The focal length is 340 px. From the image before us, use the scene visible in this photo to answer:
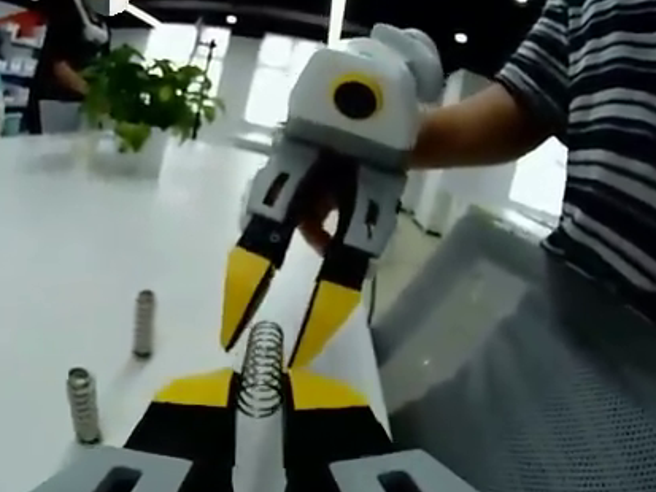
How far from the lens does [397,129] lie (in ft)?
0.579

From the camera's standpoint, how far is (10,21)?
2081mm

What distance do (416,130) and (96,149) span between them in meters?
0.789

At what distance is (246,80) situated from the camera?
4.175 m

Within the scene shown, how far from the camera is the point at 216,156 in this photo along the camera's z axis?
1338 mm

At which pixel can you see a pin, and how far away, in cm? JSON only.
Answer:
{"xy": [83, 405], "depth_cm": 12.2}

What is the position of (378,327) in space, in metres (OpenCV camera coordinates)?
(0.061, 0.095, 0.382)

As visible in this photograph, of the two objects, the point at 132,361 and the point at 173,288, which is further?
the point at 173,288

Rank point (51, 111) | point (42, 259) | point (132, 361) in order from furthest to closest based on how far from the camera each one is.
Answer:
point (51, 111) → point (42, 259) → point (132, 361)

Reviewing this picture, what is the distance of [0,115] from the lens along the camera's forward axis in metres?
1.699

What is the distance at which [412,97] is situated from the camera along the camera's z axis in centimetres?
16.5

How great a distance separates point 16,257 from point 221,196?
510 mm

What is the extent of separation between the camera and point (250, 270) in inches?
6.14

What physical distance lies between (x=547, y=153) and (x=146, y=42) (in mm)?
5693

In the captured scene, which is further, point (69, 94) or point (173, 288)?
point (69, 94)

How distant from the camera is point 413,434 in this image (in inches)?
10.13

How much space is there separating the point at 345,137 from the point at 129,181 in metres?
0.651

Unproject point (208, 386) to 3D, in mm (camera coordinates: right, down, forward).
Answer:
(-34, 43, 90)

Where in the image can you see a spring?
(264,369)
